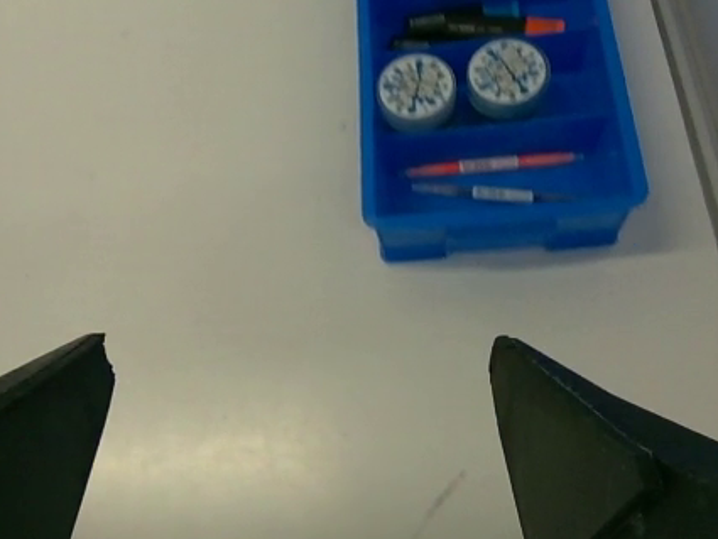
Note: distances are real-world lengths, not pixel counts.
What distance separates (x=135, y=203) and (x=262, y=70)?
7.13 inches

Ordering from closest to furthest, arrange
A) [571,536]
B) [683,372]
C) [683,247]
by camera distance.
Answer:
[571,536] < [683,372] < [683,247]

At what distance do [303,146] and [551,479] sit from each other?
532 millimetres

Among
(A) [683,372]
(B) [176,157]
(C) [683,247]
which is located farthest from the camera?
(B) [176,157]

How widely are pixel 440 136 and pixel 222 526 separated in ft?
1.16

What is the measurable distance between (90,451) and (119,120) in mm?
583

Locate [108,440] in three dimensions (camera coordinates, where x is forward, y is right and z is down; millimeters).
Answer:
(541, -209, 142)

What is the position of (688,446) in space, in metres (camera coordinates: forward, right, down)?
(0.087, 0.042, 0.023)

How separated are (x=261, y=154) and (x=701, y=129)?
389 millimetres

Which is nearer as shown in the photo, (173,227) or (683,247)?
(683,247)

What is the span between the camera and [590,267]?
538 millimetres

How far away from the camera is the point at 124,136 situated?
25.48 inches

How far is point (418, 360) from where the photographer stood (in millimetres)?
530

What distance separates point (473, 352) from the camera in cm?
52.7

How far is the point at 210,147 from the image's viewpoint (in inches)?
24.72

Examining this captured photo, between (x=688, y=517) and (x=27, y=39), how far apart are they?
80.9 centimetres

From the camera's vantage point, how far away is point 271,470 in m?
0.52

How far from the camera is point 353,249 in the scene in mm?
571

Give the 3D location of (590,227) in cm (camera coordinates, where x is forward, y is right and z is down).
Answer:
(50.5, 17.3, -3.2)

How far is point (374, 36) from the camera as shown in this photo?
571 mm

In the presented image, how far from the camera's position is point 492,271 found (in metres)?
0.55

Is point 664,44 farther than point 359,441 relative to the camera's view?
Yes

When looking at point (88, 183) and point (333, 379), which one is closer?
point (333, 379)
